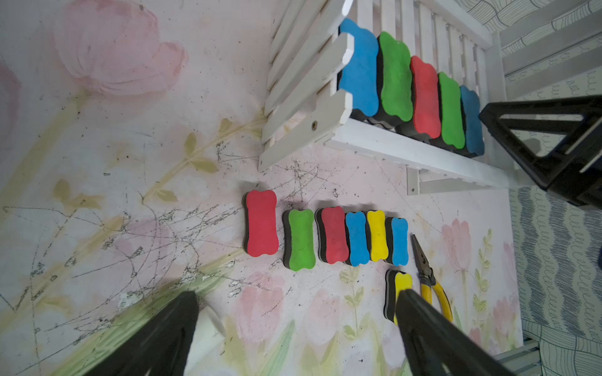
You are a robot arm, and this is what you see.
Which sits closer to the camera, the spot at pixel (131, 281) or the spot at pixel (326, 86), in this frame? The spot at pixel (326, 86)
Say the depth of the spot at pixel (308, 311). 279 millimetres
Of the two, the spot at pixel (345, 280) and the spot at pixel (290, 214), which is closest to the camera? The spot at pixel (290, 214)
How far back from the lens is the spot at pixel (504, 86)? 284 millimetres
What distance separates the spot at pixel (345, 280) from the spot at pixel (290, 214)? 133 millimetres
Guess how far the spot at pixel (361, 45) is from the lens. 165 millimetres
